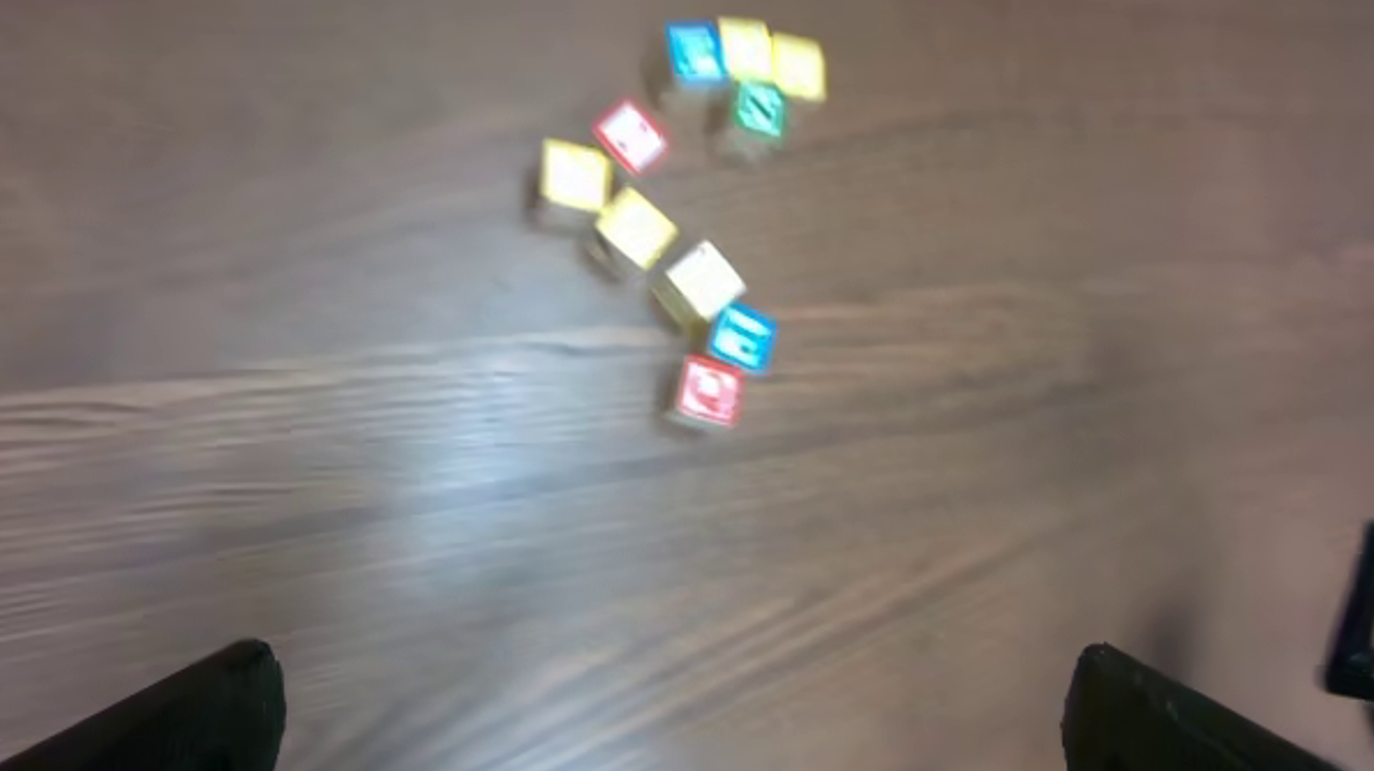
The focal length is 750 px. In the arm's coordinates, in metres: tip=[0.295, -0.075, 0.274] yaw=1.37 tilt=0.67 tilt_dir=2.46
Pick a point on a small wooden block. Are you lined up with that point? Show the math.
Small wooden block: at (710, 391)
Where the gripper would land if lowered straight down: (457, 559)
Gap right in the picture: about 0.119 m
Gap up in the picture: about 0.084 m
Picture right, in the arm's axes = (cos(yaw), sin(yaw)) = (cos(1.37), sin(1.37)) = (0.199, 0.980)
Picture up, in the arm's axes = (-sin(yaw), cos(yaw)) = (-0.980, 0.199)
Move = gap right * picture right + gap up * picture up = 0.119 * (0.199, 0.980) + 0.084 * (-0.980, 0.199) = (-0.059, 0.133) m
Goal = tip + move = (0.295, -0.075) + (-0.059, 0.133) = (0.236, 0.058) m
Distance to move = sqrt((-0.059)^2 + 0.133^2) = 0.145 m
Lined up (within 0.02 m)? 0.145 >= 0.02, so no
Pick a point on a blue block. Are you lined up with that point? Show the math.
Blue block: at (740, 342)
Where the gripper would land if lowered straight down: (457, 559)
Gap right in the picture: about 0.134 m
Gap up in the picture: about 0.110 m
Picture right, in the arm's axes = (cos(yaw), sin(yaw)) = (cos(1.37), sin(1.37)) = (0.199, 0.980)
Picture up, in the arm's axes = (-sin(yaw), cos(yaw)) = (-0.980, 0.199)
Move = gap right * picture right + gap up * picture up = 0.134 * (0.199, 0.980) + 0.110 * (-0.980, 0.199) = (-0.081, 0.153) m
Goal = tip + move = (0.295, -0.075) + (-0.081, 0.153) = (0.214, 0.078) m
Distance to move = sqrt((-0.081)^2 + 0.153^2) = 0.173 m
Lined up (within 0.02 m)? 0.173 >= 0.02, so no
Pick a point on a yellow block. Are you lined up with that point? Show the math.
Yellow block: at (638, 229)
Where the gripper would land if lowered straight down: (457, 559)
Gap right in the picture: about 0.078 m
Gap up in the picture: about 0.163 m
Picture right, in the arm's axes = (cos(yaw), sin(yaw)) = (cos(1.37), sin(1.37)) = (0.199, 0.980)
Picture up, in the arm's axes = (-sin(yaw), cos(yaw)) = (-0.980, 0.199)
Move = gap right * picture right + gap up * picture up = 0.078 * (0.199, 0.980) + 0.163 * (-0.980, 0.199) = (-0.144, 0.109) m
Goal = tip + move = (0.295, -0.075) + (-0.144, 0.109) = (0.151, 0.034) m
Distance to move = sqrt((-0.144)^2 + 0.109^2) = 0.181 m
Lined up (within 0.02 m)? 0.181 >= 0.02, so no
